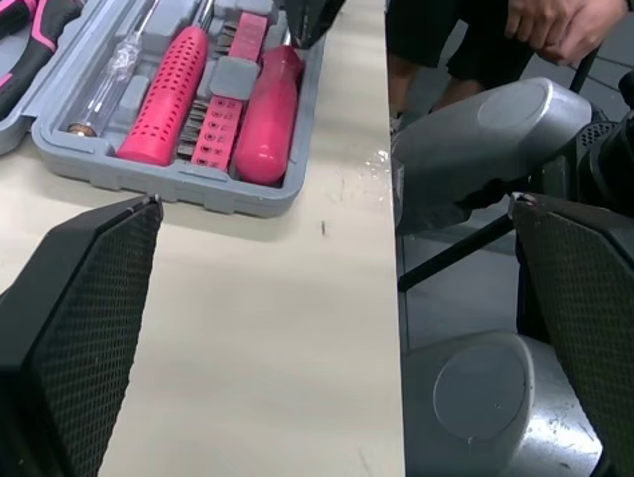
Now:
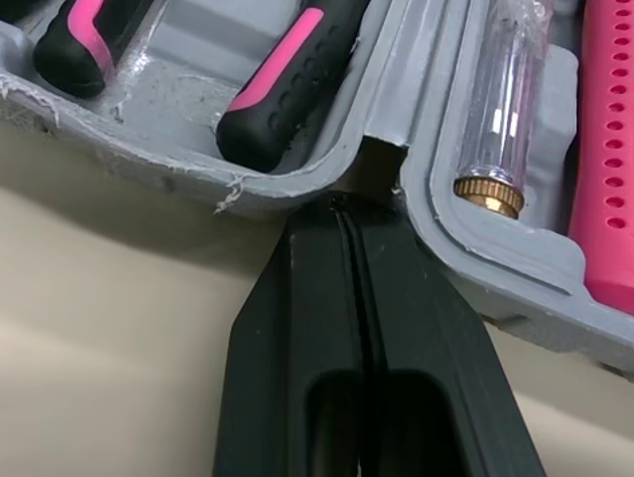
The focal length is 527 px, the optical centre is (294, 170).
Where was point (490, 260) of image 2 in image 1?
[63, 146]
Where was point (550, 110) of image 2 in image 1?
[126, 100]
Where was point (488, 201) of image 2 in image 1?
[79, 133]
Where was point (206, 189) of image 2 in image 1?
out of view
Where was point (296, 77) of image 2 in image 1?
out of view
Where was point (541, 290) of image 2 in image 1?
[84, 154]
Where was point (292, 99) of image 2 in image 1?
out of view
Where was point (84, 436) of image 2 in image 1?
out of view
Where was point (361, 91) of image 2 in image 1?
[24, 100]
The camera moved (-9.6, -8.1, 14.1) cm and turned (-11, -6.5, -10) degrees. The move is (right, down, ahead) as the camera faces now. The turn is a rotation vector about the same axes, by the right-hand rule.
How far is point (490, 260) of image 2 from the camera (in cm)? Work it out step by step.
In image 1: (63, 146)
Lens distortion: small
With the camera's turn undone = (63, 146) rotated by (11, 6.5, 10) degrees = (141, 11)
Disparity in x = 141 - 490 = -349 px
Pixels from centre = 141 - 294 = -153 px
Depth = (focal length * move right - pixels from centre * move ahead) / disparity = (527 * (-9.6) - (-153) * 14.1) / (-349) = (-5059.2 - (-2157.3)) / (-349) = -2901.9 / (-349) = 8.3 cm
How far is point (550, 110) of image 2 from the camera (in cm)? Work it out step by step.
In image 1: (126, 100)
Lens distortion: small
With the camera's turn undone = (126, 100) rotated by (11, 6.5, 10) degrees = (207, -27)
Disparity in x = 207 - 550 = -343 px
Pixels from centre = 207 - 294 = -87 px
Depth = (focal length * move right - pixels from centre * move ahead) / disparity = (527 * (-9.6) - (-87) * 14.1) / (-343) = (-5059.2 - (-1226.7)) / (-343) = -3832.5 / (-343) = 11.2 cm
